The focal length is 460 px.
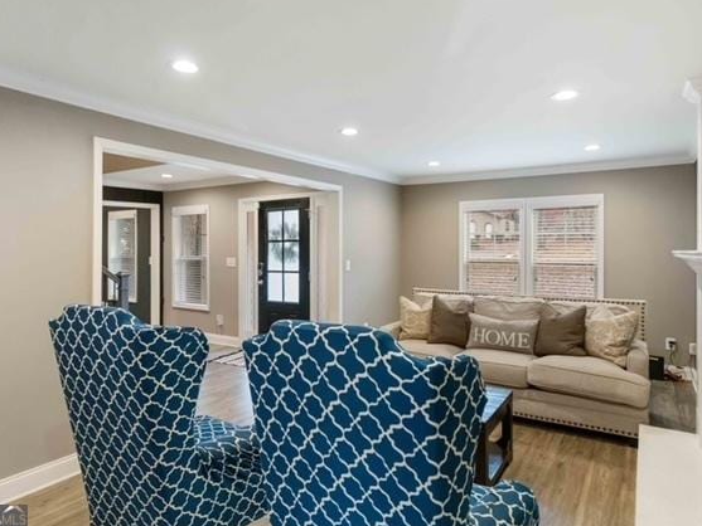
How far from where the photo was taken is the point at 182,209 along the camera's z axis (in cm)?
703

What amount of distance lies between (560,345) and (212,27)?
3488mm

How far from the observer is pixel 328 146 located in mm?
4474

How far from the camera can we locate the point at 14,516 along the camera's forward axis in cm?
230

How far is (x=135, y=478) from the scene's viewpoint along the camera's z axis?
63.3 inches

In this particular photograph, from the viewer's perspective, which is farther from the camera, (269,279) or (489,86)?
(269,279)

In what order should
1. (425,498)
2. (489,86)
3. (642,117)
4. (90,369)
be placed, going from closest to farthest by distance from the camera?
1. (425,498)
2. (90,369)
3. (489,86)
4. (642,117)

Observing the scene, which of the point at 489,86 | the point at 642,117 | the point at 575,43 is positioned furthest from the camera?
the point at 642,117

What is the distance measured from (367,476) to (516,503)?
0.66 metres

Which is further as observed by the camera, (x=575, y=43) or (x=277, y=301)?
(x=277, y=301)

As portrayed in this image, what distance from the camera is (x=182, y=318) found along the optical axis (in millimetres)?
7069

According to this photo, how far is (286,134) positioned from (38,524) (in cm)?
312

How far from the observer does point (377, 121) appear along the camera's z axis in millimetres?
3588

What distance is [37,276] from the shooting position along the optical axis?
2.74m

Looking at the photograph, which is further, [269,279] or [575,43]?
[269,279]

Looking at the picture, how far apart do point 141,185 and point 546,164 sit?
18.4 feet

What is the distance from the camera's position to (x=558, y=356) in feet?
12.4

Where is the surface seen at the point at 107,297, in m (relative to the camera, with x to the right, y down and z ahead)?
(-3.11, 0.44, 5.89)

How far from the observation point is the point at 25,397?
2.69 m

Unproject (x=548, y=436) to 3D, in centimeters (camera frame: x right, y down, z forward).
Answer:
(150, 131, 349)

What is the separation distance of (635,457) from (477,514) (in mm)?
2339

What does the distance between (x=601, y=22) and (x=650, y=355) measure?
424 cm

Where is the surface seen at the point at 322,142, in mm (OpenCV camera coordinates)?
(-271, -1131, 4310)
